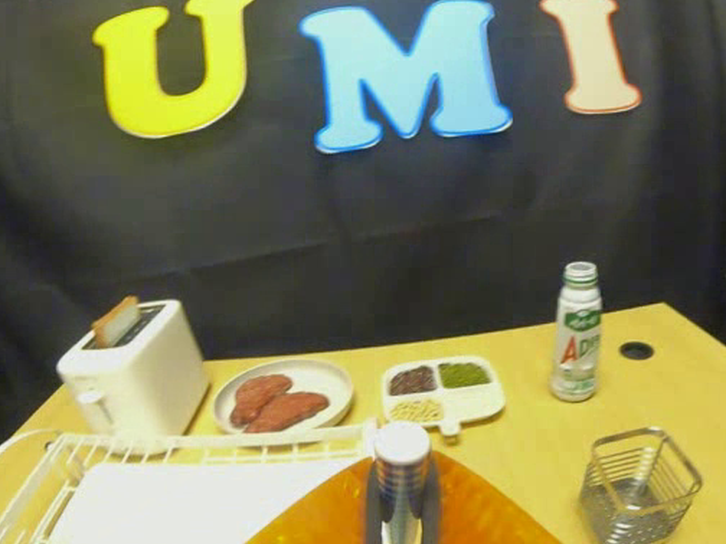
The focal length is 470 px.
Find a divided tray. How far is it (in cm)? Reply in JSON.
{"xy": [444, 390], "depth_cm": 57.8}
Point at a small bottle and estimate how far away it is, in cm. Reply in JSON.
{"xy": [578, 336], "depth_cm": 50.5}
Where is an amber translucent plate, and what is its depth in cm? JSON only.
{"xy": [484, 537], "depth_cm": 9.2}
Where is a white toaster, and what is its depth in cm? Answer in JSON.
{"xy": [134, 370], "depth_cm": 46.1}
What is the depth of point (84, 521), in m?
0.356
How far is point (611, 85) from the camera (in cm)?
80.8
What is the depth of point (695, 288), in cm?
94.3
